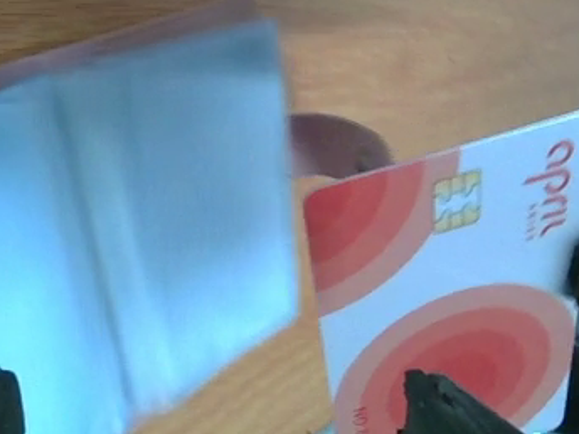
Forward distance along the gripper's axis, fingertips to the card holder at (66, 216)?
Answer: 53 millimetres
Move the jaws to point at the card holder at (66, 216): how far each way?
Answer: 31 millimetres left and 1 millimetre up
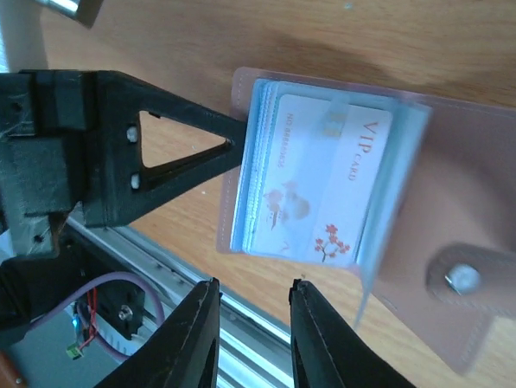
Forward distance along the gripper's axis, fingertips to the white credit card at (327, 143)?
Answer: 87 millimetres
Move the jaws to point at the white credit card at (327, 143): how far each way?
Answer: 35 millimetres right and 14 millimetres up
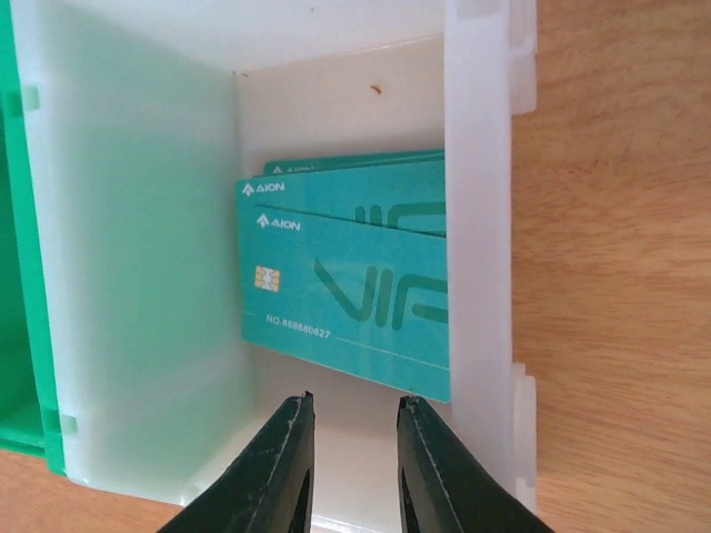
Forward distance along the gripper's axis, fingertips to the teal card at (347, 297)?
Answer: 60 millimetres
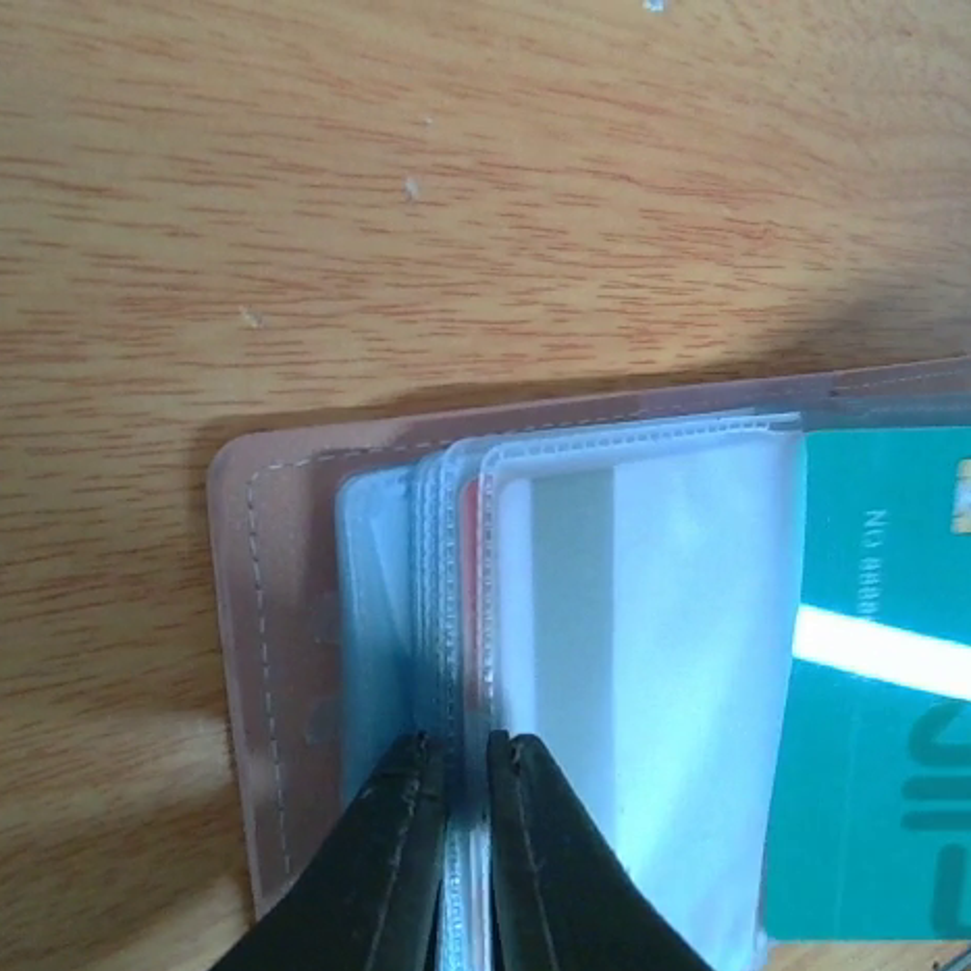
Forward distance along the gripper's axis, fingertips to the teal card at (932, 816)?
Answer: 21 millimetres
